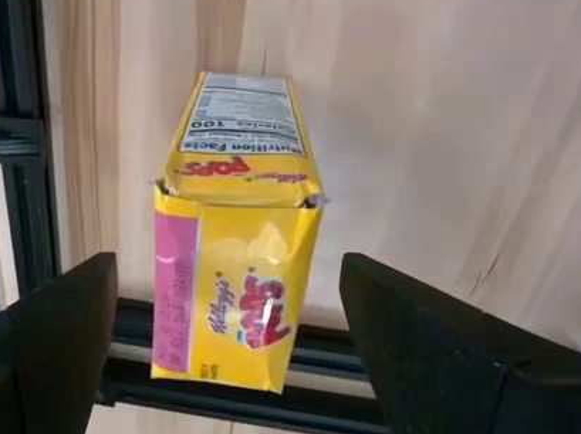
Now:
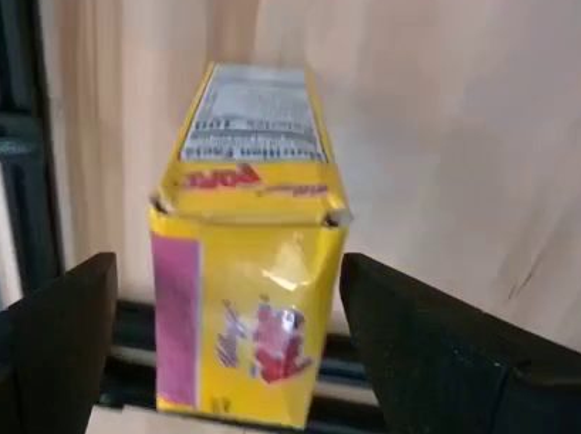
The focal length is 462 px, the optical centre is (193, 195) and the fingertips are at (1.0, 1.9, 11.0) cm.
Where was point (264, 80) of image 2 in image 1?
[251, 87]
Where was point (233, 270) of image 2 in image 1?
[225, 245]
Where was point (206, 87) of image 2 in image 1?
[199, 93]
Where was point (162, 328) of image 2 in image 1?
[160, 299]
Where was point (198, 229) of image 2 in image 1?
[196, 208]
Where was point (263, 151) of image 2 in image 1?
[252, 146]
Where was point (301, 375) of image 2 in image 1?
[281, 341]
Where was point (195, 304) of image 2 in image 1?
[191, 275]
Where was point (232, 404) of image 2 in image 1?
[219, 370]
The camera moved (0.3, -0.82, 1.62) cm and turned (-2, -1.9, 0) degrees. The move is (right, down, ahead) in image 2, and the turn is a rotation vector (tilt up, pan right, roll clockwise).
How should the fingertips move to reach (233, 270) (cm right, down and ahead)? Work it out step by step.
Same point in image 1: (225, 245)
Lens distortion: small
Without the rotation = (225, 245) rotated by (2, 1.9, 0) degrees = (240, 229)
Disparity in y = 229 - 270 = -41 px
Pixels from centre = 229 - 195 = 34 px
Depth = (focal length · move down - pixels from centre · move ahead) / disparity = (462 · (-0.82) - 34 · 1.62) / (-41) = (-378.84 - 55.08) / (-41) = -433.92 / (-41) = 10.6 cm
Right of the camera = (x - centre x) · depth / focal length = (233 - 193) · 10.6 / 462 = 0.9 cm
Down from the camera = (y - centre y) · depth / focal length = (270 - 195) · 10.6 / 462 = 1.7 cm
Offset = (right, down, depth) - fingertips = (0.9, 1.7, 10.6) - (1.0, 1.9, 11.0) = (-0.1, -0.2, -0.4) cm
Is that point where the fingertips would close? yes
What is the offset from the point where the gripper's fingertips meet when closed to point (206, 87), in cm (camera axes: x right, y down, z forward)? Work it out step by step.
Same point in image 1: (199, 93)
Lens distortion: small
Without the rotation = (199, 93) rotated by (2, 1.9, 0) degrees = (214, 76)
Disparity in y = 76 - 87 = -11 px
Pixels from centre = 76 - 195 = -119 px
Depth = (focal length · move down - pixels from centre · move ahead) / disparity = (462 · (-0.82) - (-119) · 1.62) / (-11) = (-378.84 - (-192.78)) / (-11) = -186.06 / (-11) = 16.9 cm
Right of the camera = (x - centre x) · depth / focal length = (206 - 193) · 16.9 / 462 = 0.5 cm
Down from the camera = (y - centre y) · depth / focal length = (87 - 195) · 16.9 / 462 = -4.0 cm
Offset = (right, down, depth) - fingertips = (0.5, -4.0, 16.9) - (1.0, 1.9, 11.0) = (-0.5, -5.9, 5.9) cm
Is that point where the fingertips would close? no
